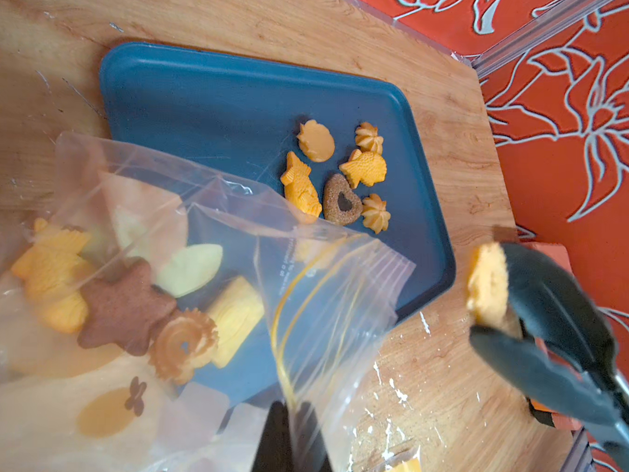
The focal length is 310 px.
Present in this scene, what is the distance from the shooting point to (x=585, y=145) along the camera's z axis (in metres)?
0.639

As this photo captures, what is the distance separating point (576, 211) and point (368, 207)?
1.801 ft

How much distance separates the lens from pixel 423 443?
34.6 centimetres

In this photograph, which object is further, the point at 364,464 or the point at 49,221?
the point at 364,464

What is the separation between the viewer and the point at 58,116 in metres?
0.192

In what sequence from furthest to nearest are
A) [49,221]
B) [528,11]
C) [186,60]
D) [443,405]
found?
[528,11]
[443,405]
[186,60]
[49,221]

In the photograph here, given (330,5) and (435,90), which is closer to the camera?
(330,5)

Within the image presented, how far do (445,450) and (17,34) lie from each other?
1.700 feet

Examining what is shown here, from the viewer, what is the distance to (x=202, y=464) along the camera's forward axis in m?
0.199

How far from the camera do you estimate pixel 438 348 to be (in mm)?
399

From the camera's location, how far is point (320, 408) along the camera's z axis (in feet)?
0.864

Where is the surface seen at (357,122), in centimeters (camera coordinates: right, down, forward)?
(5.1, -12.8, 38.4)

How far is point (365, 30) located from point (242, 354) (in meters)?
0.432

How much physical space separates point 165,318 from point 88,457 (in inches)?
3.14

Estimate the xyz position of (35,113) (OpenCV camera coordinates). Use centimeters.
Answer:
(-17.3, -7.1, 18.4)

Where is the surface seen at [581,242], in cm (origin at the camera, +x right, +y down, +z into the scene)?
(52.3, 1.4, 64.9)

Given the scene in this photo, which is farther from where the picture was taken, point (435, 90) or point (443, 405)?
point (435, 90)

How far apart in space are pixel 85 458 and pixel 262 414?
0.107 meters

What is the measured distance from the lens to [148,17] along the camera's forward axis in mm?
245

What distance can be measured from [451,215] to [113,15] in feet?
1.521

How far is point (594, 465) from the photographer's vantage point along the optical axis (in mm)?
644

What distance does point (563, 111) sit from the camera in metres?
0.661

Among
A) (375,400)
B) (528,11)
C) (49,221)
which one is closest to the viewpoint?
(49,221)
